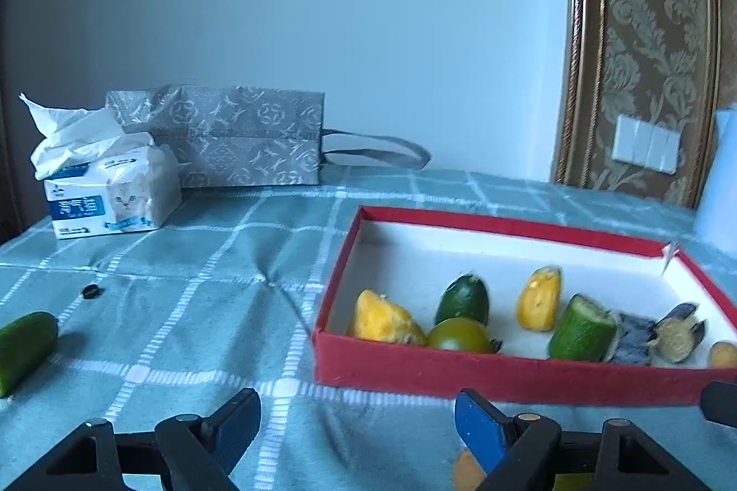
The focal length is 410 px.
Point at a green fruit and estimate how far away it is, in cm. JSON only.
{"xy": [466, 299], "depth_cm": 22.2}
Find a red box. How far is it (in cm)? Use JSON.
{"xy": [419, 239], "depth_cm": 35.1}
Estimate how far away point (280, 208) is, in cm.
42.9
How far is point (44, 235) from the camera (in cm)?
36.7
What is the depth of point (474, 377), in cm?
19.1
